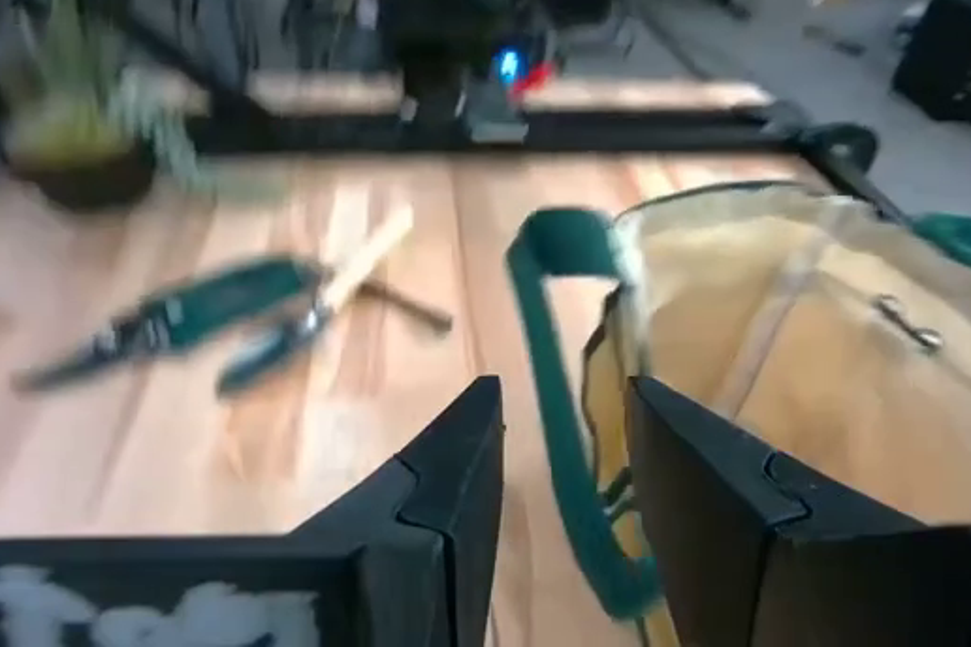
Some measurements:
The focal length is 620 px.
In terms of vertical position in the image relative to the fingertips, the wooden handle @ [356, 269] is further up.
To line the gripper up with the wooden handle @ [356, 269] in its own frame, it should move 118 millimetres left and 65 millimetres down.
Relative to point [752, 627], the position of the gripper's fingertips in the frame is higher.
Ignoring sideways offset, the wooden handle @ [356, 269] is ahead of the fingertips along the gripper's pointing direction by 291 millimetres.
